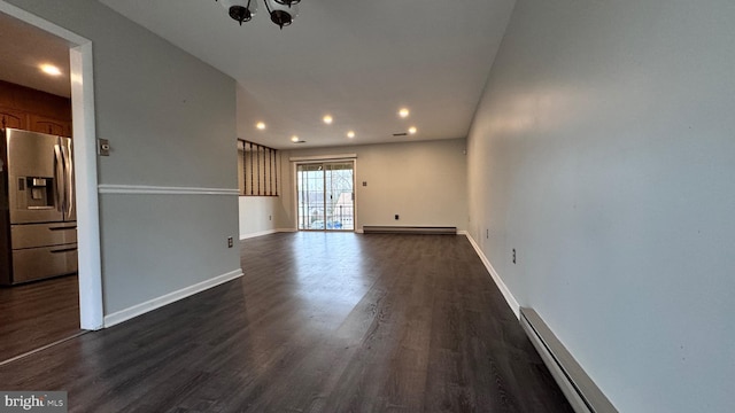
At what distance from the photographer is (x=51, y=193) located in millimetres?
3400

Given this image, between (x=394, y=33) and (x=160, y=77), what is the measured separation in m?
1.92

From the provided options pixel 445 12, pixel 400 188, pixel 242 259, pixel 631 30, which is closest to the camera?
pixel 631 30

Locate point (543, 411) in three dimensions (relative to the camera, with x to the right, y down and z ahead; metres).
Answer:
(0.68, 0.79, 1.19)

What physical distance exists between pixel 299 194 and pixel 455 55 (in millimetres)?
5967

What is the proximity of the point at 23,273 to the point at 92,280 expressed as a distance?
2.04m

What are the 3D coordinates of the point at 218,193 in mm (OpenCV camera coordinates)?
(-1501, -133, 3100)

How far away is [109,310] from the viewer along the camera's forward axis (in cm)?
209

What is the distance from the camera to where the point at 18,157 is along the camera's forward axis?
10.3 feet

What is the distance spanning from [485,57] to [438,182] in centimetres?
433

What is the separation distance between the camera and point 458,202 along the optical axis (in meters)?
7.00

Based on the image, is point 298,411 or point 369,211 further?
point 369,211

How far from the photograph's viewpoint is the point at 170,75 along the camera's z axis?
2.58 m

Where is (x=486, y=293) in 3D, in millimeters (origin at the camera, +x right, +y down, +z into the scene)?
(1023, 746, 2643)

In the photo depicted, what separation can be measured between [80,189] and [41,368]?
1.06 metres

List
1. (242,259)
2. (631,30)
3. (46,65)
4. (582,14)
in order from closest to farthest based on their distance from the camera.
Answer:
(631,30) → (582,14) → (46,65) → (242,259)

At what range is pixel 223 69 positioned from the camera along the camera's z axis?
3.08 meters

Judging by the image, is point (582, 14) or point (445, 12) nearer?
point (582, 14)

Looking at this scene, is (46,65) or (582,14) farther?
(46,65)

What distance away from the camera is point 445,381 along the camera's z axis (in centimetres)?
139

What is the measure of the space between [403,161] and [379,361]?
6.05 metres

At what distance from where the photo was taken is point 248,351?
1.69 m

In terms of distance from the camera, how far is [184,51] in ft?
8.84
